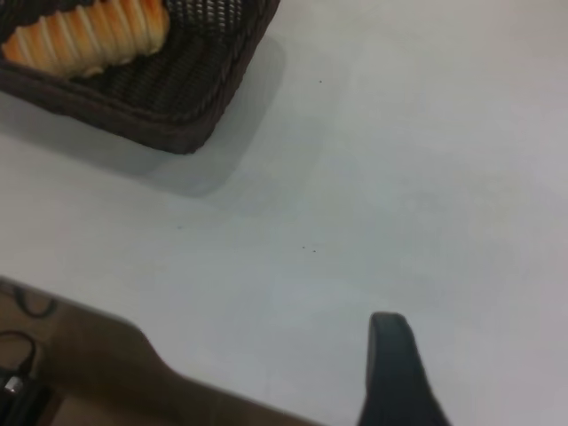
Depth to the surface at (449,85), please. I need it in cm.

53.2

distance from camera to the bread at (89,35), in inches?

19.0

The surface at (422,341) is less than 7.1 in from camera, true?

no

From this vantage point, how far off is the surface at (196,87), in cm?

51.0

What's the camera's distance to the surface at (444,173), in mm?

489

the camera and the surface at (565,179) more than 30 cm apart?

yes

